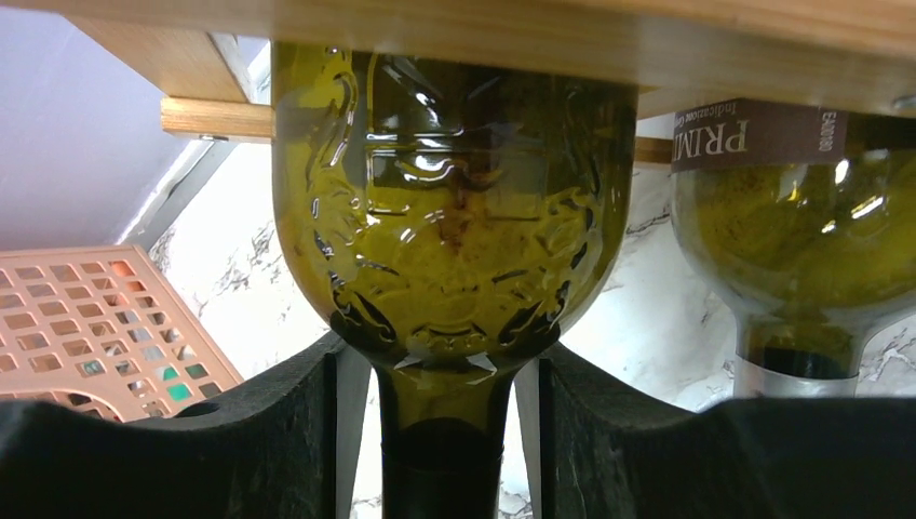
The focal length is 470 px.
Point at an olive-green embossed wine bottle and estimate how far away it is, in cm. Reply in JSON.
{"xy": [448, 216], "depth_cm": 7.4}
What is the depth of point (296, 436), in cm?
7.9
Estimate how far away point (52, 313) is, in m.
0.338
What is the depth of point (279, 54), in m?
0.080
